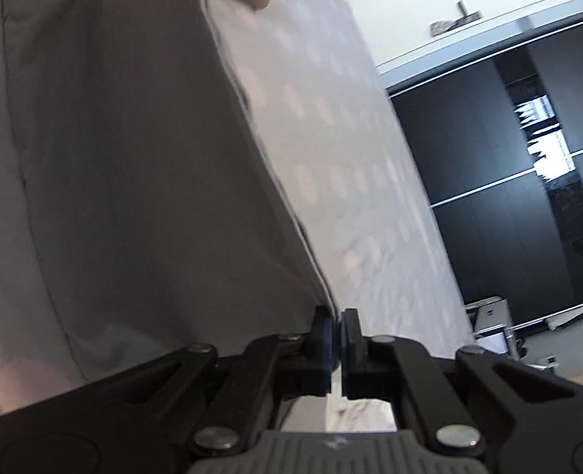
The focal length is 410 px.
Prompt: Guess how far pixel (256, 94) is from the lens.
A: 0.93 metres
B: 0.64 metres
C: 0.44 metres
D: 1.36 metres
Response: B: 0.64 metres

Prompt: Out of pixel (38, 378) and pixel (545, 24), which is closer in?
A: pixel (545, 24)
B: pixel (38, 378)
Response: B: pixel (38, 378)

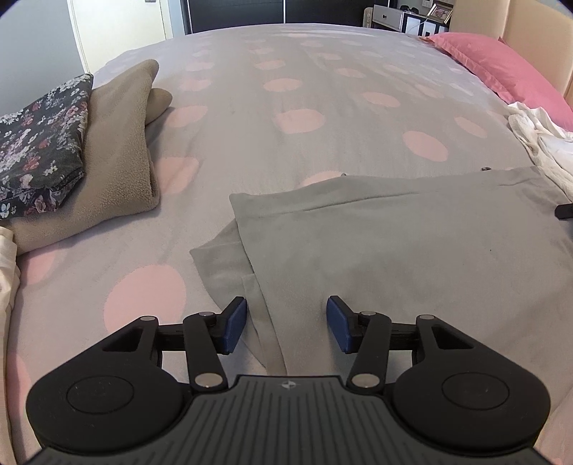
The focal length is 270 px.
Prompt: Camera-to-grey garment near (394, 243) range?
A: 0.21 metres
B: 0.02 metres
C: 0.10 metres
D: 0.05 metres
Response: A: 0.21 metres

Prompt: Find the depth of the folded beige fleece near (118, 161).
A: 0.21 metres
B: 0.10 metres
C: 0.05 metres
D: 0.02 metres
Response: A: 0.21 metres

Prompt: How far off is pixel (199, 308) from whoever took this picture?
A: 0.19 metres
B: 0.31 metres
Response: A: 0.19 metres

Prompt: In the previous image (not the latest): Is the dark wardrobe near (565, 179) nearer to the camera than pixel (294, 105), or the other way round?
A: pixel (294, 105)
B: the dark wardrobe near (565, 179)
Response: A: pixel (294, 105)

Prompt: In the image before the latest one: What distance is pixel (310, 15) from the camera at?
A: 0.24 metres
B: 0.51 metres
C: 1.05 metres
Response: C: 1.05 metres

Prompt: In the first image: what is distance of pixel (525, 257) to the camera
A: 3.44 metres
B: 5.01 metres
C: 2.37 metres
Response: C: 2.37 metres

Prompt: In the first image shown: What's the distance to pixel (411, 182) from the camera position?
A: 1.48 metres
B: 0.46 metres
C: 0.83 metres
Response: A: 1.48 metres

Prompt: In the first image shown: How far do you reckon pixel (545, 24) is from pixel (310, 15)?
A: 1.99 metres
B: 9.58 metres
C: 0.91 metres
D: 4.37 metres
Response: A: 1.99 metres

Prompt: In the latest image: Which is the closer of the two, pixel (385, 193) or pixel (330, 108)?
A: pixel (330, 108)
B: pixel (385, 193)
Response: B: pixel (385, 193)

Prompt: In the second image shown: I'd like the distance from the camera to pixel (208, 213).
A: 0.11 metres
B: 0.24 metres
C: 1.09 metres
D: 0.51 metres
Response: B: 0.24 metres

